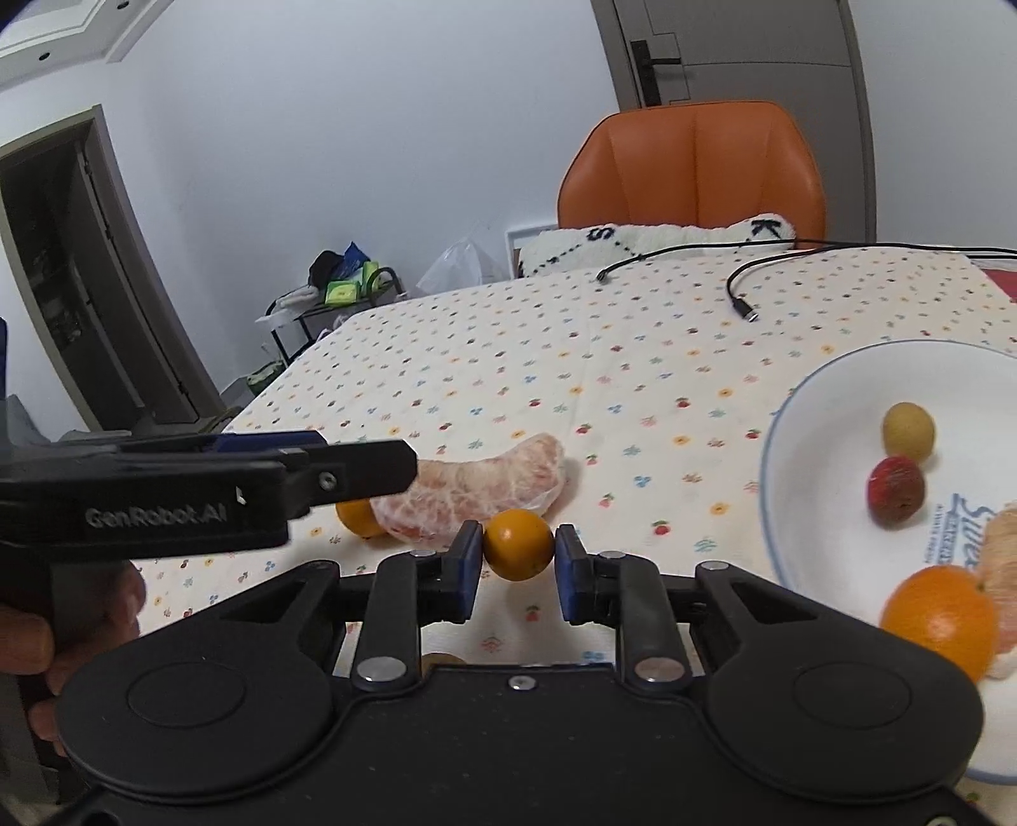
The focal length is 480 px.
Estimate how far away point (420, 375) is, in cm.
35.8
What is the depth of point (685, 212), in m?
0.743
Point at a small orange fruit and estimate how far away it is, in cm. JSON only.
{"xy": [517, 537], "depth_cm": 12.9}
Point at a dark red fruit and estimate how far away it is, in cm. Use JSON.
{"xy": [895, 492], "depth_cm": 13.3}
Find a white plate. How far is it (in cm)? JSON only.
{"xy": [824, 443], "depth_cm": 16.4}
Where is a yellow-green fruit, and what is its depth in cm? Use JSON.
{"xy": [909, 428], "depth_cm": 14.8}
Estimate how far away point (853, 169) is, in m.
1.158
